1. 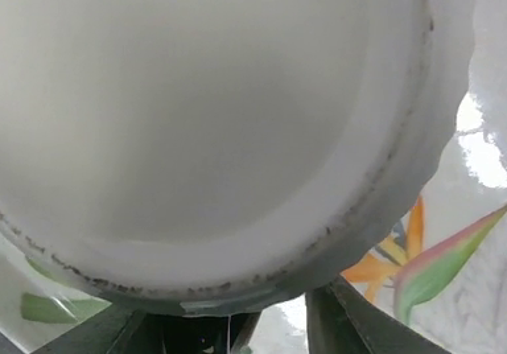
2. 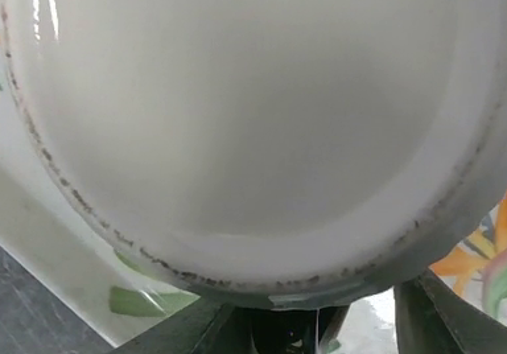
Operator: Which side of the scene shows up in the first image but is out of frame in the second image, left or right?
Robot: Right
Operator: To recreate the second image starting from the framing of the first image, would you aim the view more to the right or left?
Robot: Left
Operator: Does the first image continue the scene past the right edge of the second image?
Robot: Yes
